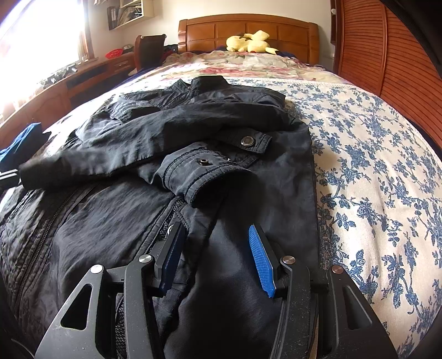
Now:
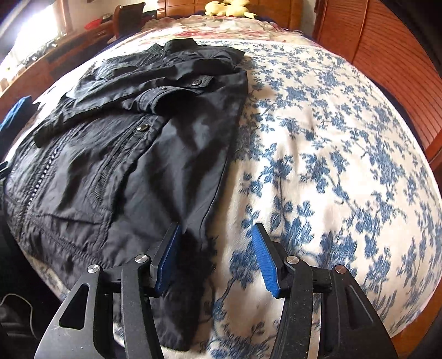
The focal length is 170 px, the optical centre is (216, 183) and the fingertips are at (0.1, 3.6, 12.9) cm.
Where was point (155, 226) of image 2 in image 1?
out of view
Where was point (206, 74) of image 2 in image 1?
[258, 130]
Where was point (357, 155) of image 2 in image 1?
[422, 236]
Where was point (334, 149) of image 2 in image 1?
[407, 237]
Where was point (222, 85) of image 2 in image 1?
[282, 149]
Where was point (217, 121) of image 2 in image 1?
[291, 217]
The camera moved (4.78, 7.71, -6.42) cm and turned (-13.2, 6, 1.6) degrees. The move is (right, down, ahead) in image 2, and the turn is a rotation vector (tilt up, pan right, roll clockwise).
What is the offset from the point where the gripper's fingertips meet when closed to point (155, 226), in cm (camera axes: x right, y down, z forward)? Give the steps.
Same point in image 1: out of view, so can't triangulate
Depth ≈ 12.3 cm
Right of the camera ≈ -4.7 cm
Down from the camera ≈ 3.3 cm
Offset = (right, down, depth) − fingertips = (-4.7, 3.3, 12.3) − (0.1, 3.6, 12.9) = (-4.8, -0.3, -0.6) cm
Between the fingers? maybe
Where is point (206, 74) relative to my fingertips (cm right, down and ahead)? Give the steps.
Same point in image 1: (258, 130)
Lens distortion: too large to triangulate
Depth ≈ 25.6 cm
Right of the camera ≈ -1.7 cm
Down from the camera ≈ -19.2 cm
Offset = (right, down, depth) − fingertips = (-1.7, -19.2, 25.6) − (0.1, 3.6, 12.9) = (-1.8, -22.8, 12.7) cm
Between the fingers? no
